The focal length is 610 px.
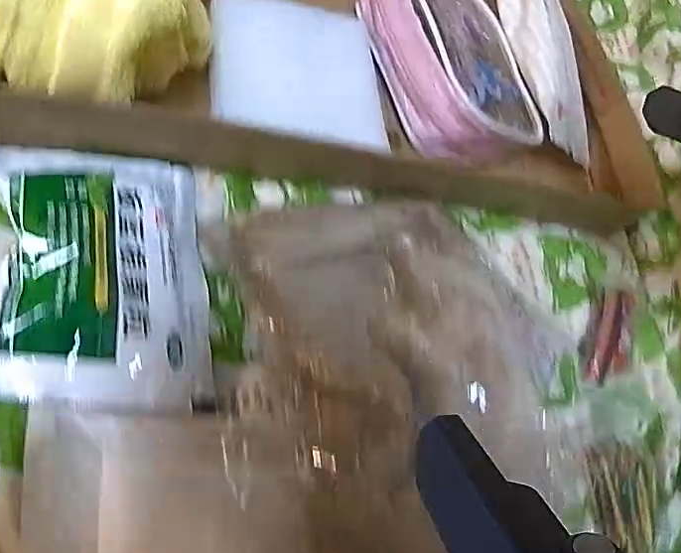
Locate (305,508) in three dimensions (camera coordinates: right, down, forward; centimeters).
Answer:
(-0.7, 5.7, 14.3)

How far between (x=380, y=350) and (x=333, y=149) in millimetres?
68

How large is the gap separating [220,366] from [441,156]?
13.2cm

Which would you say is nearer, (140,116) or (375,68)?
(140,116)

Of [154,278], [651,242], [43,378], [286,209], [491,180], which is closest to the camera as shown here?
[43,378]

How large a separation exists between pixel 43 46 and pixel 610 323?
0.25 metres

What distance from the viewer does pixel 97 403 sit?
14.6cm

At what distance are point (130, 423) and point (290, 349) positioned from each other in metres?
0.05

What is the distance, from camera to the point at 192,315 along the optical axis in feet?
0.56

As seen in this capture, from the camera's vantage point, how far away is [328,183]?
0.723 feet

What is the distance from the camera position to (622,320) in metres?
0.27

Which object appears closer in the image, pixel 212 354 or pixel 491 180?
pixel 212 354

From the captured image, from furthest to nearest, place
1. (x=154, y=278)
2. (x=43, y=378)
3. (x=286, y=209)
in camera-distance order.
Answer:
(x=286, y=209) > (x=154, y=278) > (x=43, y=378)

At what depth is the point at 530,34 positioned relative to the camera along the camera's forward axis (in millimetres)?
274

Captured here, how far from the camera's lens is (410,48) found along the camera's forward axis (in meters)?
0.24

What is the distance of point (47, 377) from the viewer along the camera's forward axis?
0.462 ft

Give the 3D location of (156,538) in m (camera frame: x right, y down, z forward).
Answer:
(-0.043, 0.065, 0.136)

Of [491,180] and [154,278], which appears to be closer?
[154,278]

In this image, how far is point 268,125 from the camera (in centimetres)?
20.4

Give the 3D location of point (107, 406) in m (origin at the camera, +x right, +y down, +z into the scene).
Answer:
(-0.059, 0.034, 0.147)

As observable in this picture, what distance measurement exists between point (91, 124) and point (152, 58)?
0.03 m

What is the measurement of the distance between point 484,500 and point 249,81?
6.58 inches

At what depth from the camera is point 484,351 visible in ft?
0.59
